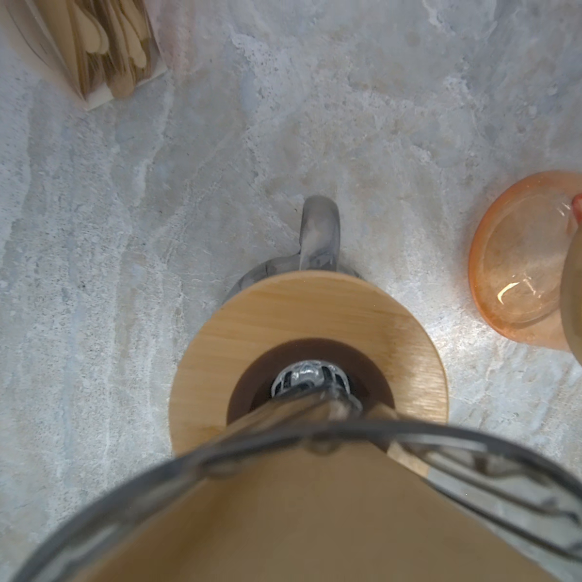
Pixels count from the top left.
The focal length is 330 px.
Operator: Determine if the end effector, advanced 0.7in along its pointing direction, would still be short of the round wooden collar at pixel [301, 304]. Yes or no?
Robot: Yes
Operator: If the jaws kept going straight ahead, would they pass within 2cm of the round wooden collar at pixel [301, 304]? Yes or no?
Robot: No
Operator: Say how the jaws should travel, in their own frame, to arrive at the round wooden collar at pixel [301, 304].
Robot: Left by 0.3in, up by 1.5in and forward by 1.4in
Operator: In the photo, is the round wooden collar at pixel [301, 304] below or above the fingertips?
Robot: Above
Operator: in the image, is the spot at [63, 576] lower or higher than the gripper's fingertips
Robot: Lower
